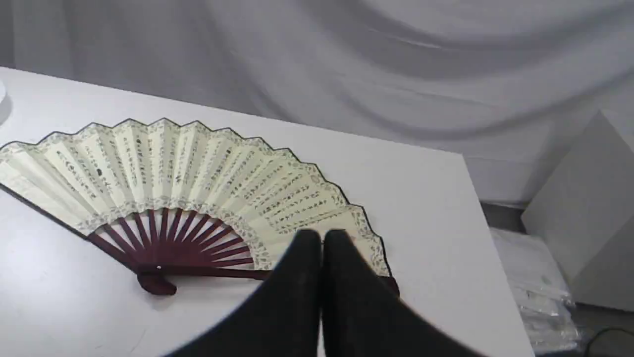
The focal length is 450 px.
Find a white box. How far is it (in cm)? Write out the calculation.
Location: (584, 212)
Edges: (577, 140), (577, 301)
Apparent size = 301 - 140 = 161 px
Physical size: about 57.1 cm
Distance = focal length * physical size / apparent size = 450 * 57.1 / 161 = 159.6 cm
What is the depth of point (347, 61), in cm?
151.4
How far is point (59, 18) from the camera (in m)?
1.425
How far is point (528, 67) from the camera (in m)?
1.542
